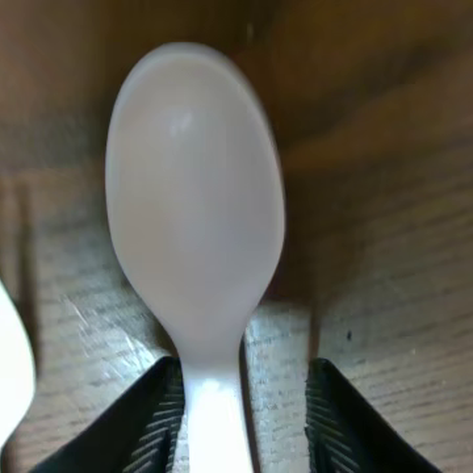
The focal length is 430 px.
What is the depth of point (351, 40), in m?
0.076
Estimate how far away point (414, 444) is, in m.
0.110
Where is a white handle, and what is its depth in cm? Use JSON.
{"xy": [218, 446], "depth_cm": 10.3}
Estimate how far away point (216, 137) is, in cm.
7.5
